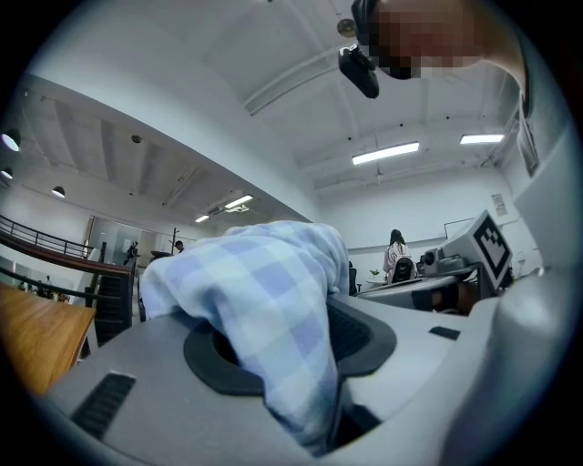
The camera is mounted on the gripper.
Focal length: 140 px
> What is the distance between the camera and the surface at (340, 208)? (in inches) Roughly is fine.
Depth: 140 in.
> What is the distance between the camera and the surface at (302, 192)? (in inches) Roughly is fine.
Depth: 118 in.
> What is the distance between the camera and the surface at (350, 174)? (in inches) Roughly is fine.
Depth: 126 in.
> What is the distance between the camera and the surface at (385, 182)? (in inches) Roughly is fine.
Depth: 121 in.
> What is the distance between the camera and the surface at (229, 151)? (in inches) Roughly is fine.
Depth: 55 in.
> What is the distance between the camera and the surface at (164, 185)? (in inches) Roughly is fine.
Depth: 135 in.
